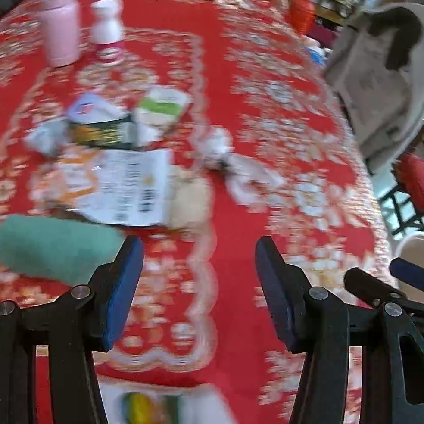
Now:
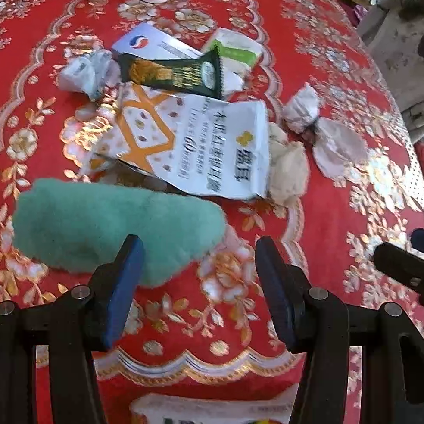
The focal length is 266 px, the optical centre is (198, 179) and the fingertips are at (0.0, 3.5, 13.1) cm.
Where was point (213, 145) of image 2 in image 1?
[123, 187]
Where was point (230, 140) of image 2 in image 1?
[137, 182]
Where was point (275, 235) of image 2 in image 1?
[182, 255]
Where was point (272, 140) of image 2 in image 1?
[173, 179]
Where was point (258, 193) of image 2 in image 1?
[157, 222]
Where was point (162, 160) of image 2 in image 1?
[85, 200]
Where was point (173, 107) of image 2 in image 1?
[99, 160]
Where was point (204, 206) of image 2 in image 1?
[105, 233]
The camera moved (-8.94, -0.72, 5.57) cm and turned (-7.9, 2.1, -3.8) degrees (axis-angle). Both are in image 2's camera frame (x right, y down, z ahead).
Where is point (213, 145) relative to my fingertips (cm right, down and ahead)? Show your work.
Same point in image 1: (123, 187)
Lens distortion: small
With the camera's turn undone = (123, 187) rotated by (7.9, -2.1, 3.8) degrees = (113, 145)
Disparity in x = 113 − 213 = -100 px
Pixels from centre = 113 − 198 = -85 px
Depth = (focal length × move right − pixels from centre × move ahead) / disparity = (266 × (-8.94) − (-85) × 5.57) / (-100) = (-2378.04 − (-473.45)) / (-100) = -1904.59 / (-100) = 19.0 cm
Right of the camera = (x − centre x) × depth / focal length = (213 − 198) × 19.0 / 266 = 1.1 cm
Down from the camera = (y − centre y) × depth / focal length = (145 − 179) × 19.0 / 266 = -2.4 cm
Offset = (right, down, depth) − fingertips = (1.1, -2.4, 19.0) − (0.0, 3.5, 13.1) = (1.1, -5.9, 5.9) cm
Would closing now pinch that exact spot? no
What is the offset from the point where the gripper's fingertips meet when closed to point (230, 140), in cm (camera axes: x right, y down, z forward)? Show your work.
Same point in image 1: (137, 182)
Lens distortion: small
With the camera's turn undone = (137, 182) rotated by (7.9, -2.1, 3.8) degrees = (127, 141)
Disparity in x = 127 − 230 = -103 px
Pixels from centre = 127 − 198 = -71 px
Depth = (focal length × move right − pixels from centre × move ahead) / disparity = (266 × (-8.94) − (-71) × 5.57) / (-103) = (-2378.04 − (-395.47)) / (-103) = -1982.57 / (-103) = 19.2 cm
Right of the camera = (x − centre x) × depth / focal length = (230 − 198) × 19.2 / 266 = 2.3 cm
Down from the camera = (y − centre y) × depth / focal length = (140 − 179) × 19.2 / 266 = -2.8 cm
Offset = (right, down, depth) − fingertips = (2.3, -2.8, 19.2) − (0.0, 3.5, 13.1) = (2.3, -6.3, 6.1) cm
Would closing now pinch that exact spot? no
